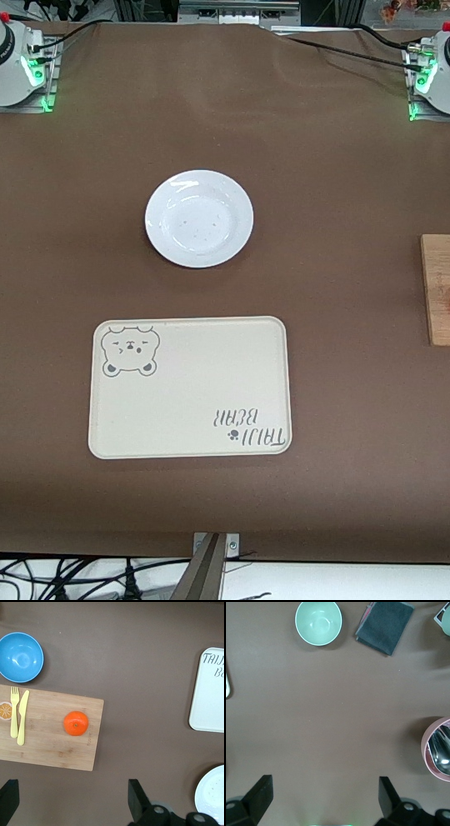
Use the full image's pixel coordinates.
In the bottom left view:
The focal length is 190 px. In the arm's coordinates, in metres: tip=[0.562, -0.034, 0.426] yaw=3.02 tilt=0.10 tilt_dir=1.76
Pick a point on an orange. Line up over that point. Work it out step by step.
Orange: at (75, 723)
Where the gripper would land: (78, 709)
Error right in the image ≈ -0.008 m
Error up in the image ≈ -0.033 m
Image right, in the arm's axes = (cos(yaw), sin(yaw)) = (cos(3.02), sin(3.02)) = (-0.993, 0.121)
Image up, in the arm's axes = (-sin(yaw), cos(yaw)) = (-0.121, -0.993)
Move = error right · image right + error up · image up = -0.008 · (-0.993, 0.121) + (-0.033) · (-0.121, -0.993) = (0.012, 0.032) m
Goal = tip + move = (0.562, -0.034) + (0.012, 0.032) = (0.574, -0.002) m
Length of the move = √(0.012² + 0.032²) = 0.034 m
Already lined up (within 0.02 m)? 0.034 ≥ 0.02, so no
